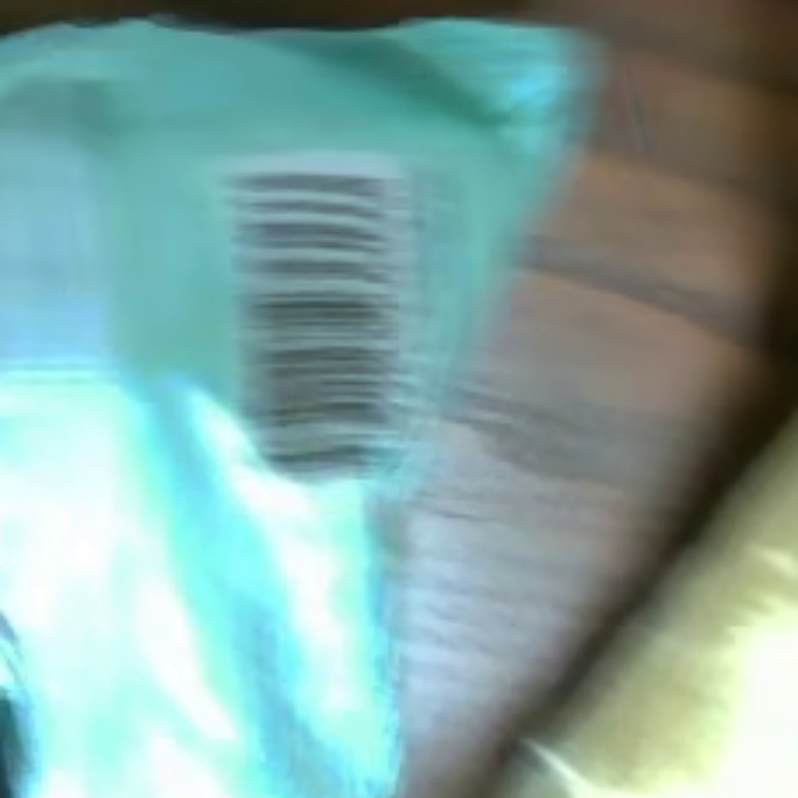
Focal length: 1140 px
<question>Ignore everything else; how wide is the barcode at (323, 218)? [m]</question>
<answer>0.013 meters.</answer>
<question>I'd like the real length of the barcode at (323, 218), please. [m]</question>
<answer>0.023 meters.</answer>
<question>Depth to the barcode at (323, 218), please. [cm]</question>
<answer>8.2 centimeters.</answer>
